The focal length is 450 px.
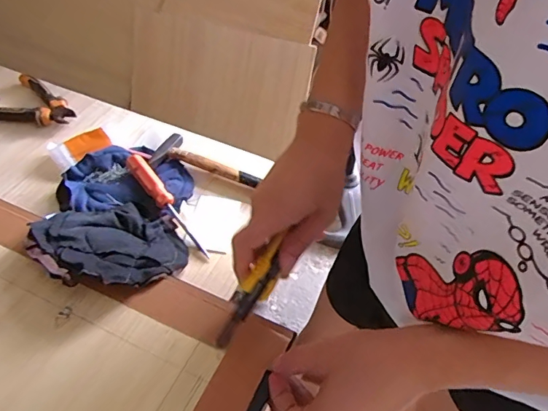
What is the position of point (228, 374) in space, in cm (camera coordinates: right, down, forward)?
(-4.0, 14.7, 39.3)

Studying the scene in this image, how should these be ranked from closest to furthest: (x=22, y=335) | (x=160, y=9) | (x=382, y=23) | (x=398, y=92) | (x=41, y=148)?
(x=382, y=23)
(x=398, y=92)
(x=22, y=335)
(x=41, y=148)
(x=160, y=9)

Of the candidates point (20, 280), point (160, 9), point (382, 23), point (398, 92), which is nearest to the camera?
point (382, 23)

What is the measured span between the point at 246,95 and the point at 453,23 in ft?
2.996

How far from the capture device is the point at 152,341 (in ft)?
1.345

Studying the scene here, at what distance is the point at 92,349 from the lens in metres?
0.403

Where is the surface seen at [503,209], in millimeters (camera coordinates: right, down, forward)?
(122, 2, 236)

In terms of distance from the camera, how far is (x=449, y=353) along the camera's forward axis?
1.011ft

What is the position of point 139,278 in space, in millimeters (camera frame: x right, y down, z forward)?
(-131, 71, 440)

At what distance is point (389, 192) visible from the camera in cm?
38.7

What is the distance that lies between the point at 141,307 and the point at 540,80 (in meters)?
0.374

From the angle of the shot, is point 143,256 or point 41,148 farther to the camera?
point 41,148

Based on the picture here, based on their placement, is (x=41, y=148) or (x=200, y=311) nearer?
(x=200, y=311)

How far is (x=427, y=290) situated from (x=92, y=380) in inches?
11.32

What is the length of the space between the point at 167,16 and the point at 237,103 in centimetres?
27.5

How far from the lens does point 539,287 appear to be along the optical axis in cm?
22.8

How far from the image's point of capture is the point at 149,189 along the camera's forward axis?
1.835ft

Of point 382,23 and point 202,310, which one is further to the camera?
point 202,310

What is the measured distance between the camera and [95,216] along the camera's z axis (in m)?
0.506

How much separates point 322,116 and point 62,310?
300 mm

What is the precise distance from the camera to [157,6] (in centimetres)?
111.0

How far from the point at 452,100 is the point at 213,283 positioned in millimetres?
354

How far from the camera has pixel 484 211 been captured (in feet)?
0.807
